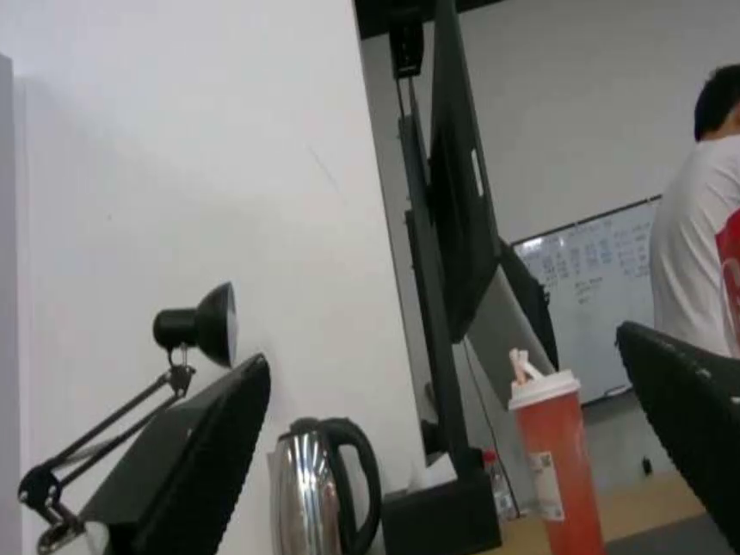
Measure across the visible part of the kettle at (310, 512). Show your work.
Real size ≈ 19.9 cm
Opposite edges: (271, 514), (381, 510)
Apparent size = sqrt((381 - 271)^2 + (514 - 510)^2) = 110 px
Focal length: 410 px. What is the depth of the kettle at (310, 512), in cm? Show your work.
Distance = focal length * real size / apparent size = 410 * 19.9 / 110 = 74.2 cm
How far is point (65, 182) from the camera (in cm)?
96.0
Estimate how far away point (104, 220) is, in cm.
94.8
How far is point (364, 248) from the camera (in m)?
0.929
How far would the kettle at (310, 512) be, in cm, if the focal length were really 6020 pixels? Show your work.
Distance = focal length * real size / apparent size = 6020 * 19.9 / 110 = 1089.1 cm
